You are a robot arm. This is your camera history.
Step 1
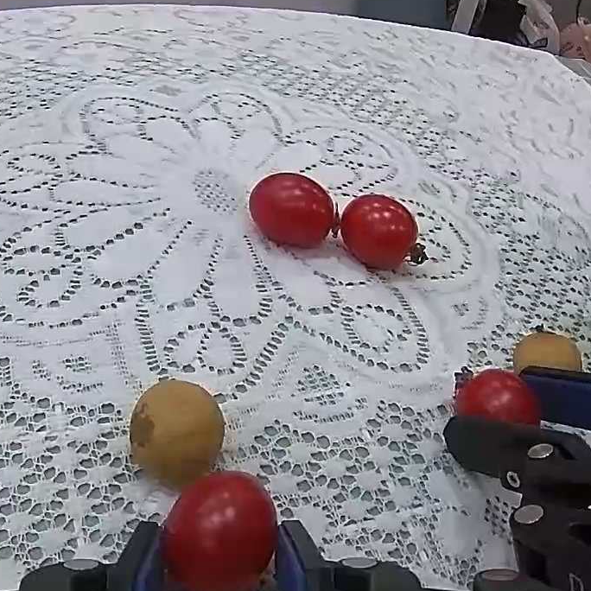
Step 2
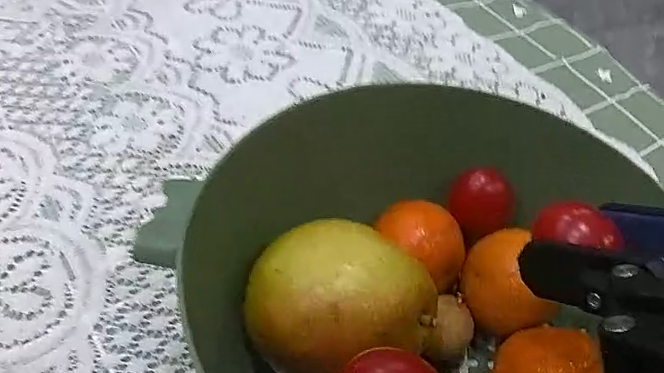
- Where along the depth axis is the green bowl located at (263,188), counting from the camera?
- Approx. 22.5 centimetres.
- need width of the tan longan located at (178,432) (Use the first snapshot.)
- Approx. 2.7 centimetres.
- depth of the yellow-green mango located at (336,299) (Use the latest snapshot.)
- Approx. 21.0 centimetres.
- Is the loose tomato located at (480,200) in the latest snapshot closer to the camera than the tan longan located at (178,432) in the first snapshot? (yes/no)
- No.
